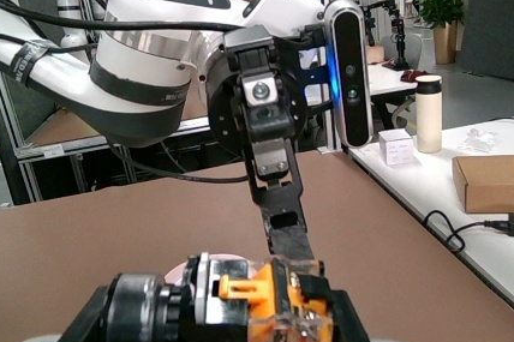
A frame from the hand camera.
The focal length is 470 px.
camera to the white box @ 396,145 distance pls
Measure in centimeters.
approximately 126.9 cm
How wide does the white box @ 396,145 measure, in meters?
approximately 0.085 m
